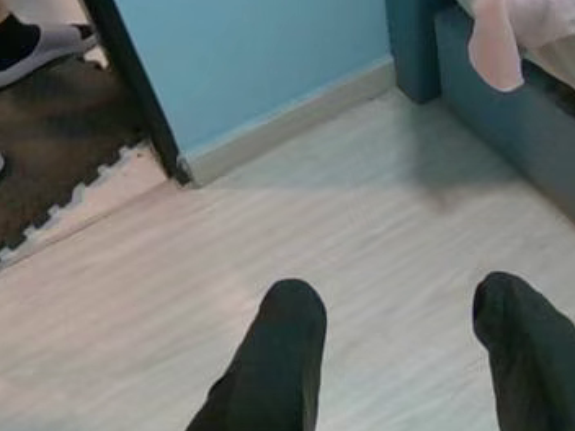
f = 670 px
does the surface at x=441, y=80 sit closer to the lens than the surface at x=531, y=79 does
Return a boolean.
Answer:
false
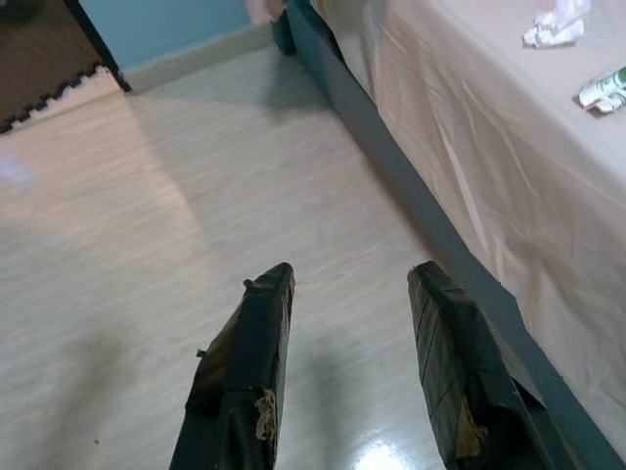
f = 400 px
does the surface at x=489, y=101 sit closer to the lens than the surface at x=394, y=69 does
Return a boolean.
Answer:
true
